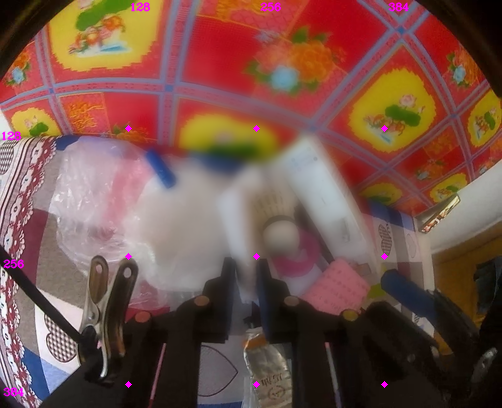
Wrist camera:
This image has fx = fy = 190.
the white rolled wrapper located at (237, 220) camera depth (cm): 12.1
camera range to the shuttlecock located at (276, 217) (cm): 13.6
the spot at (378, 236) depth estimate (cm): 26.6
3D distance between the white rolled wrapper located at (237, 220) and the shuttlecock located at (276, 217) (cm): 3.2
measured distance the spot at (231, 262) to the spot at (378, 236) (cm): 28.3
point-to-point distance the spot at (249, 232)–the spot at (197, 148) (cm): 14.0
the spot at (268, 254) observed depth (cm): 12.9
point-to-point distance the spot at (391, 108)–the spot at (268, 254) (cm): 19.3
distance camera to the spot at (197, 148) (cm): 21.2
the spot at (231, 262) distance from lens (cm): 11.3
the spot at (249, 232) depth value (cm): 12.0
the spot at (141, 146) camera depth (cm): 18.7
